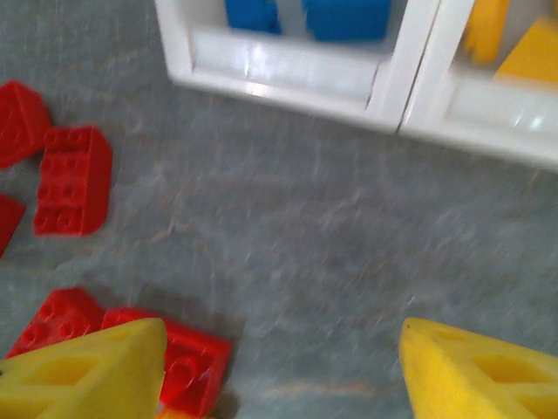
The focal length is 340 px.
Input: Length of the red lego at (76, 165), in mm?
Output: It measures roughly 62 millimeters.
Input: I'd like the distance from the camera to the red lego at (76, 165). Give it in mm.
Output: Roughly 189 millimeters from the viewpoint.
